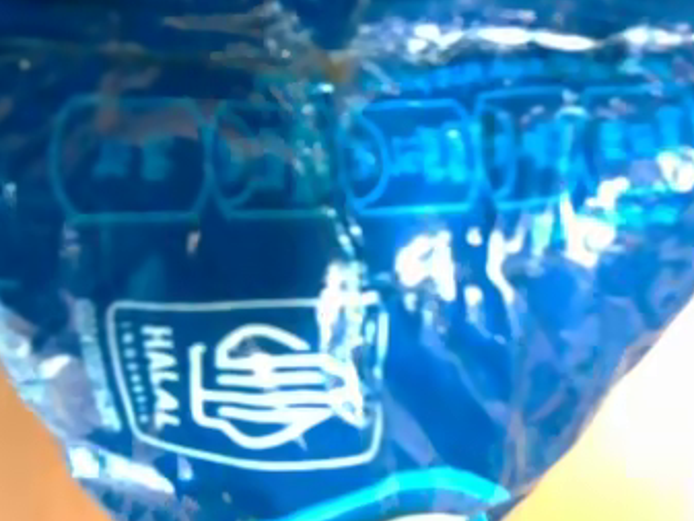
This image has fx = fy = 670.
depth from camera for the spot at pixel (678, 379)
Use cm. Around 31.8 centimeters.
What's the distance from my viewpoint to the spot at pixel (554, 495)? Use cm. Estimated at 33.3 centimeters.
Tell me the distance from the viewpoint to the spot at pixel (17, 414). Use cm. 31.8 centimeters from the camera.
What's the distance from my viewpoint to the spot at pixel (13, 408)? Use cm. Roughly 31.7 centimeters from the viewpoint.
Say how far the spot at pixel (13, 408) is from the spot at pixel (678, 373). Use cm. 31.5 centimeters
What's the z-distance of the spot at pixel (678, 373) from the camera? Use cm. About 31.7 centimeters from the camera.
